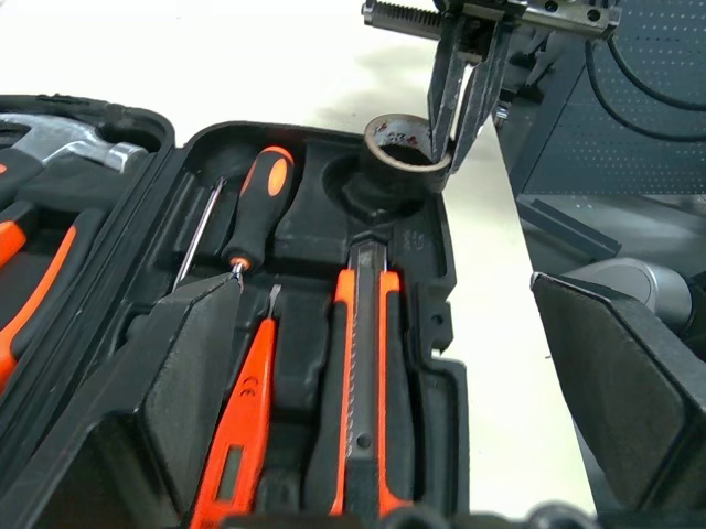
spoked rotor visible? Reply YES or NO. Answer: NO
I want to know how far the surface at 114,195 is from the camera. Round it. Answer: 21 cm
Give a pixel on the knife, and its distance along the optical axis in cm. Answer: 359,374, 17 cm
